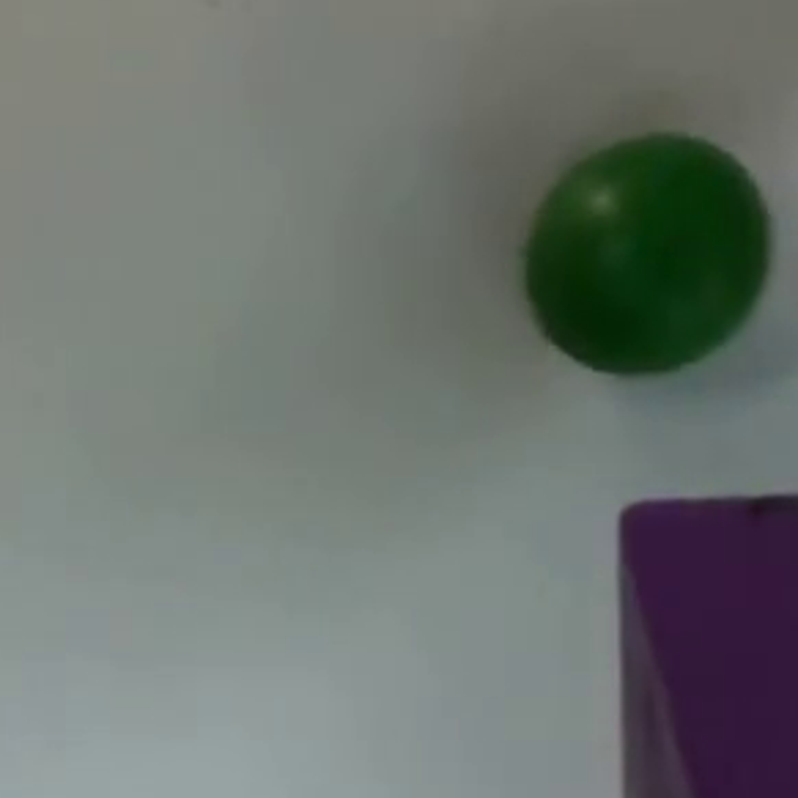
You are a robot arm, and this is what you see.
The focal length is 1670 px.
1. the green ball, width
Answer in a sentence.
The green ball is roughly 4.3 cm across.
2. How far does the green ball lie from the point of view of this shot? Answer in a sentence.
The distance from the camera to the green ball is 29.8 cm.
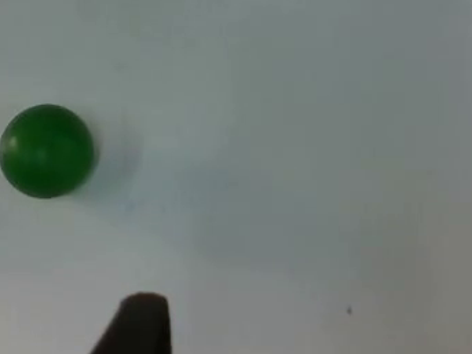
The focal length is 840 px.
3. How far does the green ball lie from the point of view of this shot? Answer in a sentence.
The distance from the camera to the green ball is 38.3 cm.
